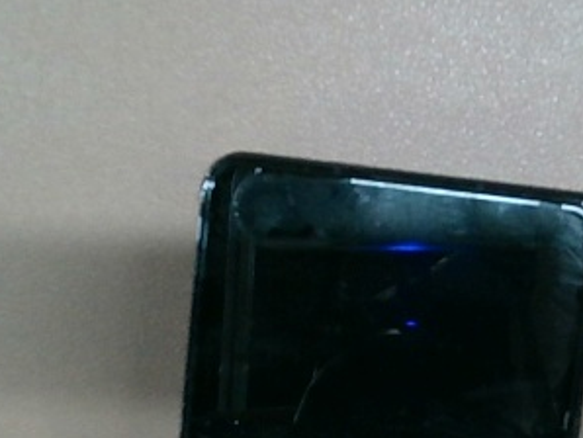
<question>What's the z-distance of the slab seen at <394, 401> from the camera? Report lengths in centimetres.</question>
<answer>12.9</answer>
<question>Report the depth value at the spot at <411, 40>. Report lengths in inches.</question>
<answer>5.4</answer>
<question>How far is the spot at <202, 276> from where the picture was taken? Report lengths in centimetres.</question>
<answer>13.5</answer>
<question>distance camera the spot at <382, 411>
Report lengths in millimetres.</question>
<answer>130</answer>
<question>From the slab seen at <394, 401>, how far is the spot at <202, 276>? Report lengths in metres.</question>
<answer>0.040</answer>
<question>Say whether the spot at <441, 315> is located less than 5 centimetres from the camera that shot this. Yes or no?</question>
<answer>no</answer>
